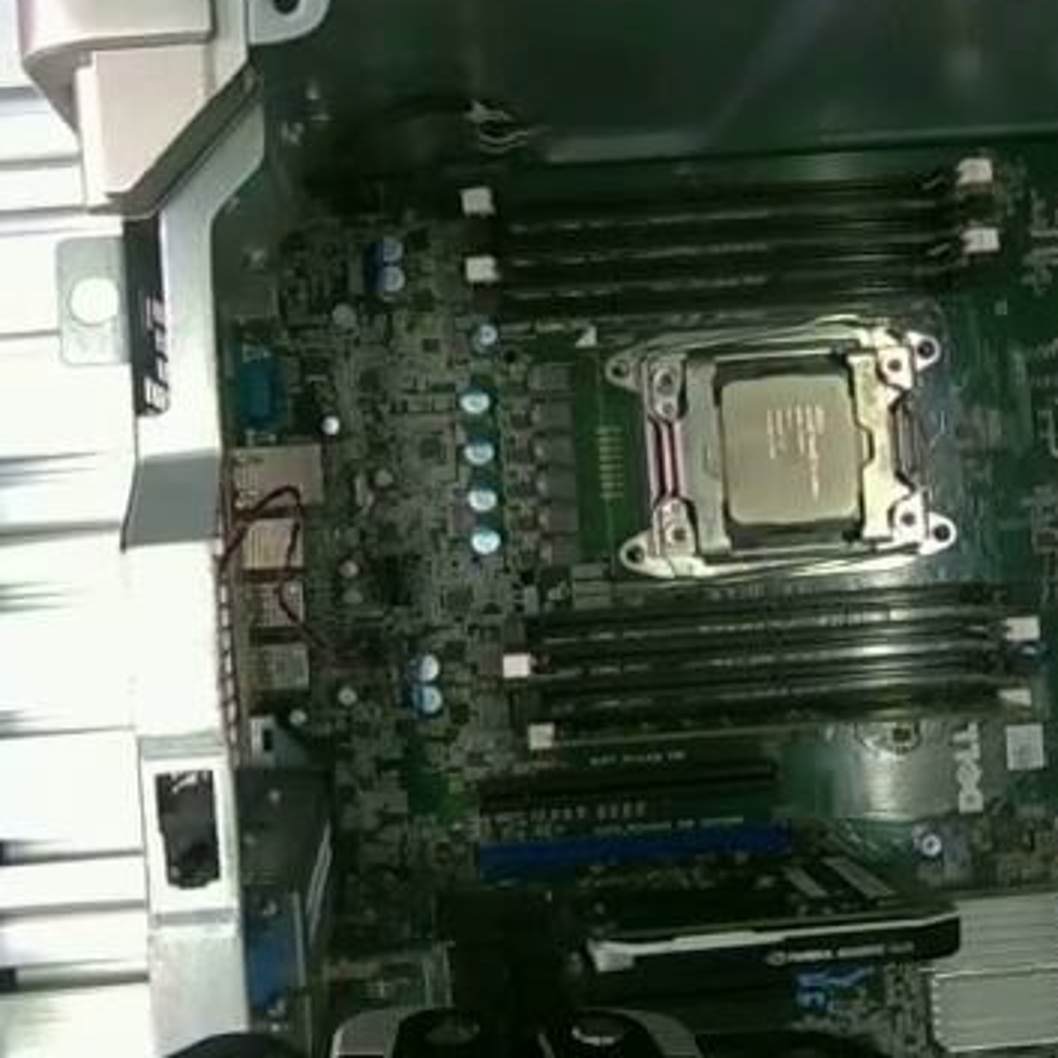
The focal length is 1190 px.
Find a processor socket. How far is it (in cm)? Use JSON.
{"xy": [780, 454], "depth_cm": 35.3}
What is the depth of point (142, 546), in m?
0.205
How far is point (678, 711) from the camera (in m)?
0.355
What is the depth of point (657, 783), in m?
0.355
